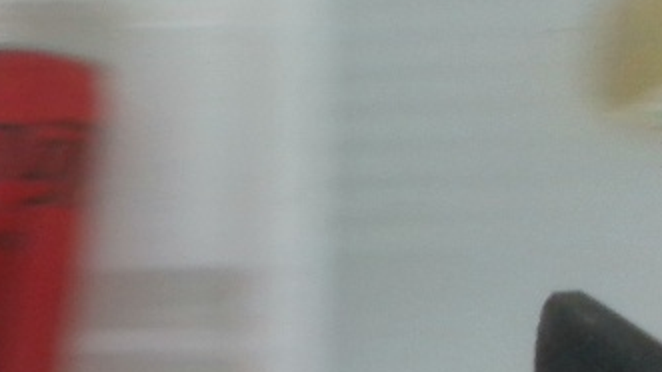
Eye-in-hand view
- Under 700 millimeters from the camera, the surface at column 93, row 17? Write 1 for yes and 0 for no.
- 1
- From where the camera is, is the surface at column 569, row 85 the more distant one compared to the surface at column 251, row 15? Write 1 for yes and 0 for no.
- 1
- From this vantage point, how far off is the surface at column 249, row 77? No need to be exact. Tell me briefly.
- Depth: 372 millimeters.
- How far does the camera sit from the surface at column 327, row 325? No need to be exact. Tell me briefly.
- About 364 millimeters from the camera.
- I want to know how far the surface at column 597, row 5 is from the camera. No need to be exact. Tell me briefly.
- 405 millimeters.
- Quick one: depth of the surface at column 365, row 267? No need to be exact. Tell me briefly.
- Roughly 372 millimeters from the viewpoint.
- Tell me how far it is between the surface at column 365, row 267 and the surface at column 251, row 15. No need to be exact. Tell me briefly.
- It comes to 111 millimeters.
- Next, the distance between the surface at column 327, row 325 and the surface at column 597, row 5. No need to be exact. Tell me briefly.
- Best guess: 182 millimeters.
